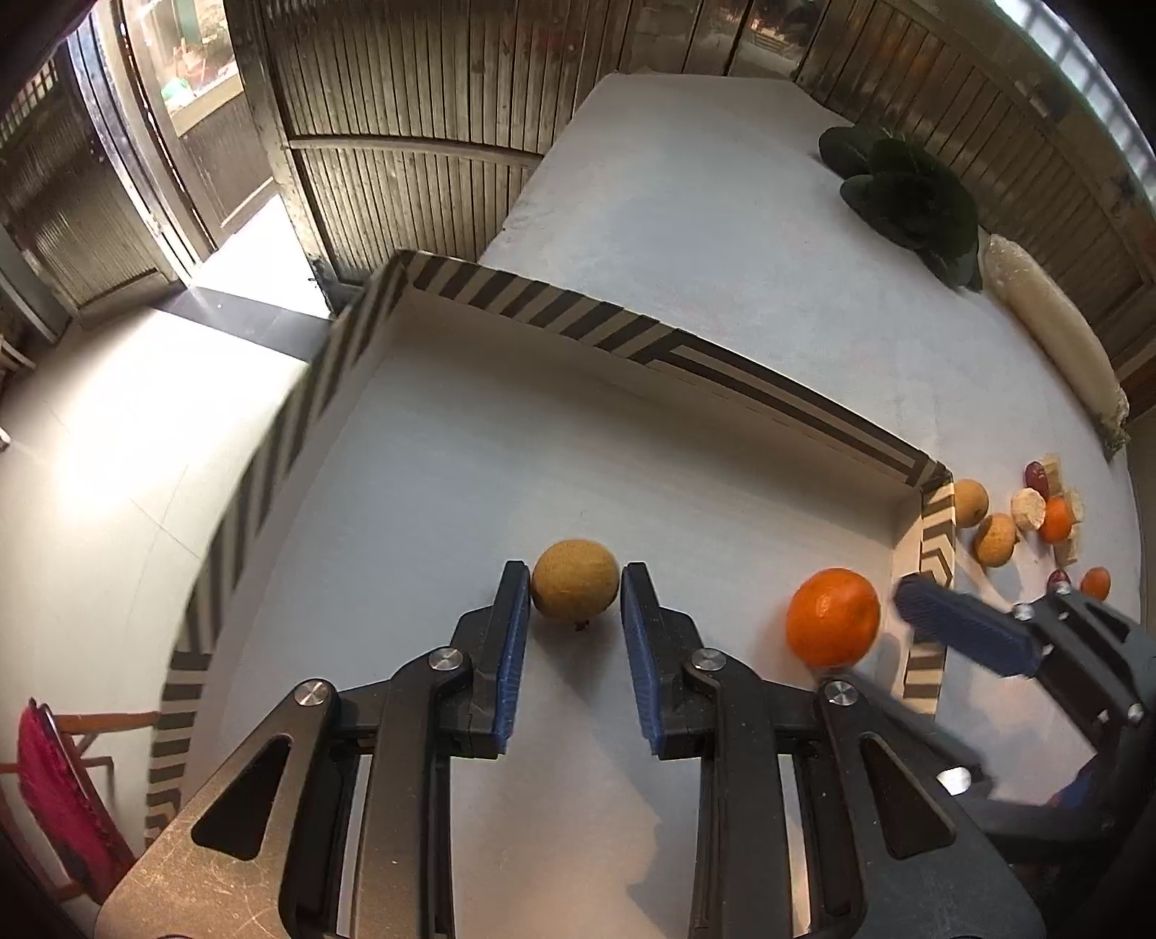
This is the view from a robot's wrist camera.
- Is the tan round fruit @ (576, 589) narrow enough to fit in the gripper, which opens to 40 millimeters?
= Yep.
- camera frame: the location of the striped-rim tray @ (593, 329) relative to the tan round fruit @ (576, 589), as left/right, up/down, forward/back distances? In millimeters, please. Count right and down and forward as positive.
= [+6, -77, +28]
